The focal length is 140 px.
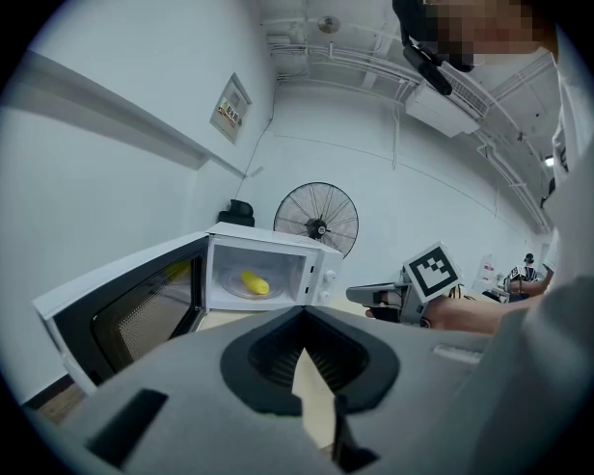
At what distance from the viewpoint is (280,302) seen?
480mm

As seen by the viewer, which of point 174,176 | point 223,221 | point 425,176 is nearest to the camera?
point 174,176

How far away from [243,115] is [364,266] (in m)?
2.22

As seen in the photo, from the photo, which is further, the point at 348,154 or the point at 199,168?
the point at 348,154

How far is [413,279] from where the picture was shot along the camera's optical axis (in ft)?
0.53

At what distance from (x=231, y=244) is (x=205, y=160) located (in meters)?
1.12

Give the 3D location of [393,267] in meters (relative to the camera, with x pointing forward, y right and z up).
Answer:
(1.677, 1.268, -0.395)

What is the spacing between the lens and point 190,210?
108.7 centimetres

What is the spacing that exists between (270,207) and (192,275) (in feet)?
4.98

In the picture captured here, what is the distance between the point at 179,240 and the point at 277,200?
5.136 ft

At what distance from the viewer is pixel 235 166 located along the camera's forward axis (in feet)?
4.50

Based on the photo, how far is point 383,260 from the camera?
168.1 centimetres

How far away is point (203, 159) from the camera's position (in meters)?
1.04

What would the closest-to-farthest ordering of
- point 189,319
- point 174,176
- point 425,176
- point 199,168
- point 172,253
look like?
point 172,253
point 189,319
point 174,176
point 199,168
point 425,176

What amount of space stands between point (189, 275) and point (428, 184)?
8.305ft

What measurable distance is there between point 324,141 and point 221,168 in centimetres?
126.9

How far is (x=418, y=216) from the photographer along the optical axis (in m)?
1.57

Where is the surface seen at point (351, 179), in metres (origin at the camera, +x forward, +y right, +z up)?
(1.630, 0.659, 0.704)

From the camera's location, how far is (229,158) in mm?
1221

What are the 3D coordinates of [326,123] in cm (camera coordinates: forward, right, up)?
(159.4, 37.9, 149.2)

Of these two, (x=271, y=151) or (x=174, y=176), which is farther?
(x=271, y=151)

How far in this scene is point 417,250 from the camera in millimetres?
1618

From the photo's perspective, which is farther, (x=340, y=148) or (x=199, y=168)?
(x=340, y=148)
